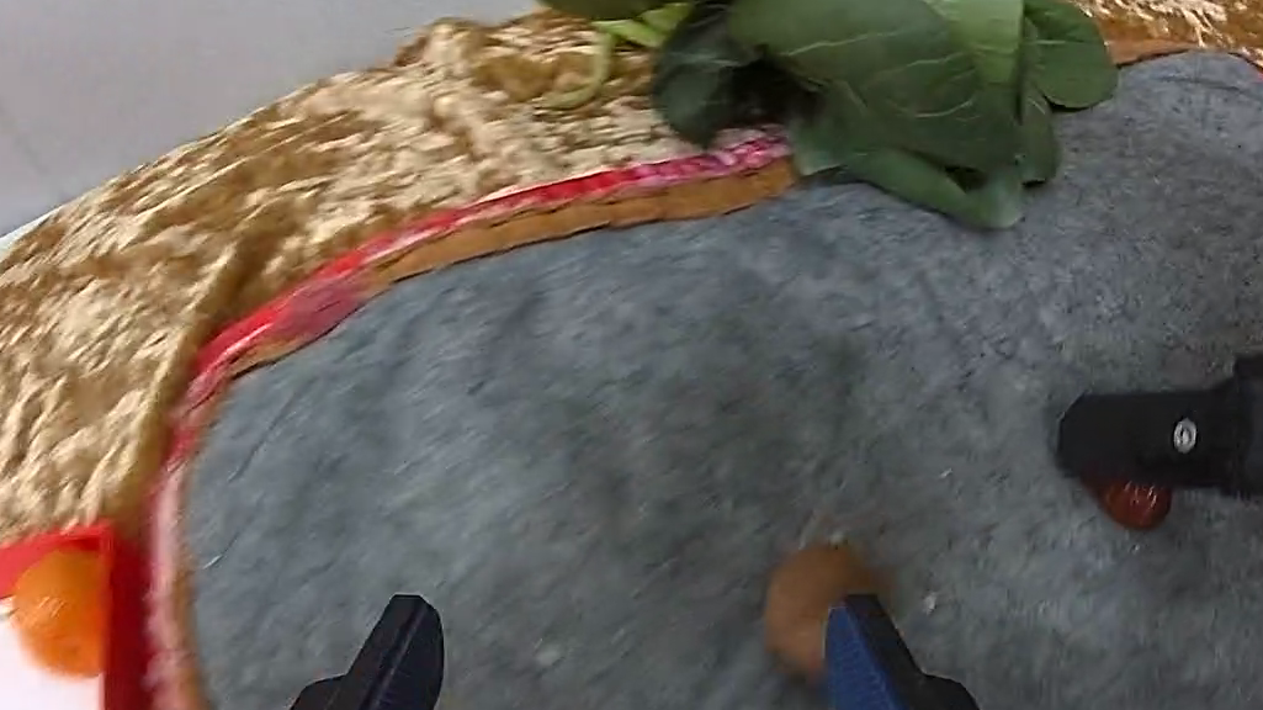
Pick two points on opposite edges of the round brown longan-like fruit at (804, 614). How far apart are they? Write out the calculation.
True size ≈ 2.6 cm
Endpoints: (775, 655), (851, 548)
Apparent size = √((851 − 775)² + (655 − 548)²) = 131 px
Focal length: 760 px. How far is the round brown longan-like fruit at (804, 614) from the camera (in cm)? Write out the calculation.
Depth = focal length × true size / apparent size = 760 × 2.6 / 131 = 15.1 cm
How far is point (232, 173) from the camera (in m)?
0.242
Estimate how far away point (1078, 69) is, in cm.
19.8
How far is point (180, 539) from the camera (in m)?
0.159
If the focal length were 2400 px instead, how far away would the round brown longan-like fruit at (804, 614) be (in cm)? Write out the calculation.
Depth = focal length × true size / apparent size = 2400 × 2.6 / 131 = 47.6 cm
